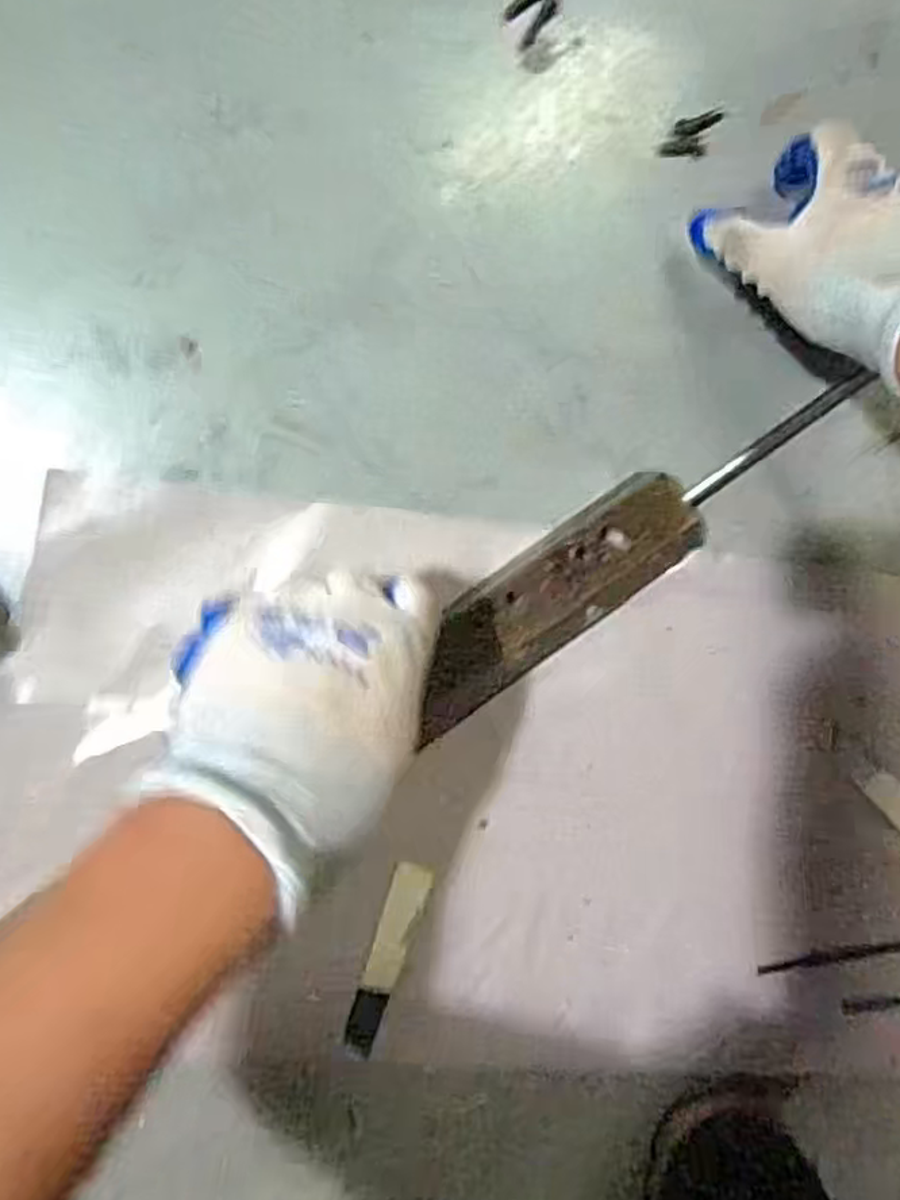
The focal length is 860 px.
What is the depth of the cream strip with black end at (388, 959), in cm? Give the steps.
Edges: (418, 865), (355, 1055)
True size ≈ 11.0 cm
Size in pixels = √((418 - 355)² + (1055 - 865)²) = 200 px
Depth = focal length · true size / size in pixels = 860 · 11.0 / 200 = 47.3 cm
